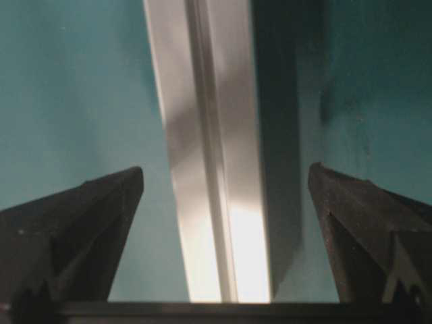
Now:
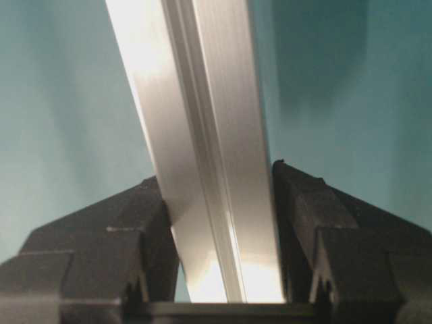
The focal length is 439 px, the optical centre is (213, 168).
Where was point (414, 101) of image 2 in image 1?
out of view
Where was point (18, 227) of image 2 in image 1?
out of view
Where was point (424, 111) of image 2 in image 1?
out of view
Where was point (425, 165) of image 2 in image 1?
out of view
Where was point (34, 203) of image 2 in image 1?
out of view
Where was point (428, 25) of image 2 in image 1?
out of view
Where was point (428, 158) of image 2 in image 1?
out of view
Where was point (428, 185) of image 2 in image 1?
out of view
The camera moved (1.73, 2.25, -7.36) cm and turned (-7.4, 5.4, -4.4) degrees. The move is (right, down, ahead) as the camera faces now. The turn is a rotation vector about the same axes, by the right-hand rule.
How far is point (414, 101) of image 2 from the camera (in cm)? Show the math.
Same point in image 1: out of view, so can't triangulate
Depth ~ 22.9 cm
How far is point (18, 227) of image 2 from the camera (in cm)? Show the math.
Same point in image 1: out of view, so can't triangulate
Depth ~ 30.8 cm
